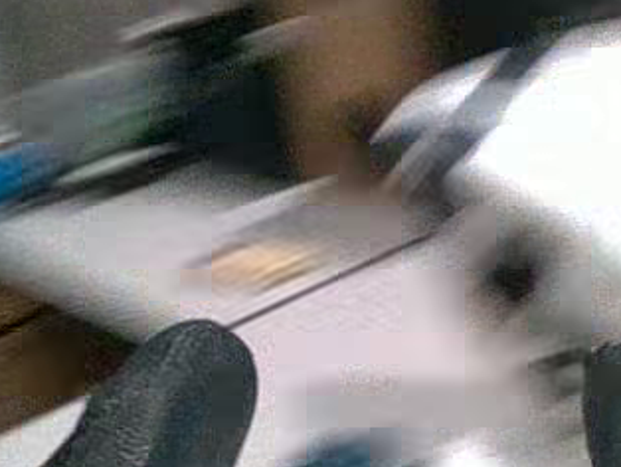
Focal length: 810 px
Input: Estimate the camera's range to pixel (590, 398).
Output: About 10.1 cm.
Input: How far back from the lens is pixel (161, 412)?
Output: About 7.5 cm.
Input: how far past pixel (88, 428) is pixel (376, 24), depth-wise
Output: About 84.0 cm.
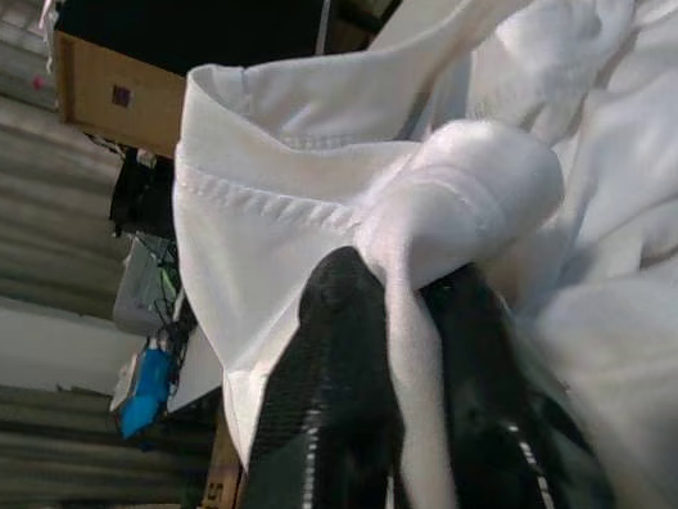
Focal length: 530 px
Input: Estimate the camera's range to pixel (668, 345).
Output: About 8.7 cm.
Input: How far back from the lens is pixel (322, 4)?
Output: About 87.6 cm.
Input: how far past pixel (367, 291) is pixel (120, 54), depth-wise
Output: About 64.4 cm.
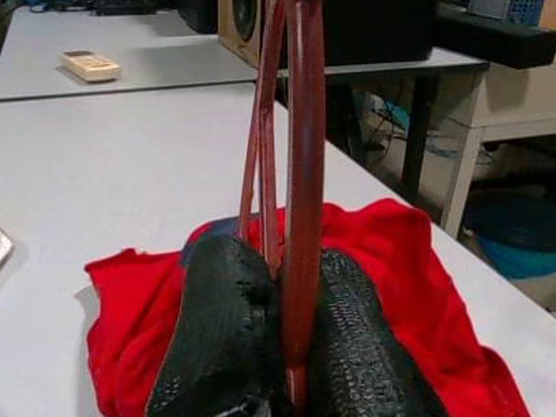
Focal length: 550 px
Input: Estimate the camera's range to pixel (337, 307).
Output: About 6.9 cm.
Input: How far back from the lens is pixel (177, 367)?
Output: About 6.2 cm.
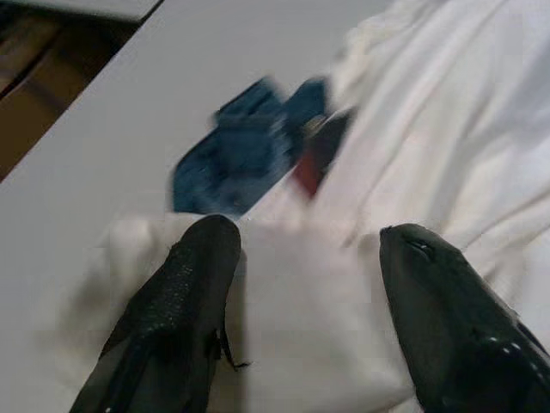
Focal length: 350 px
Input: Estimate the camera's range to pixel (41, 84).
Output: About 89.9 cm.
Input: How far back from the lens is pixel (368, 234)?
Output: About 12.1 cm.
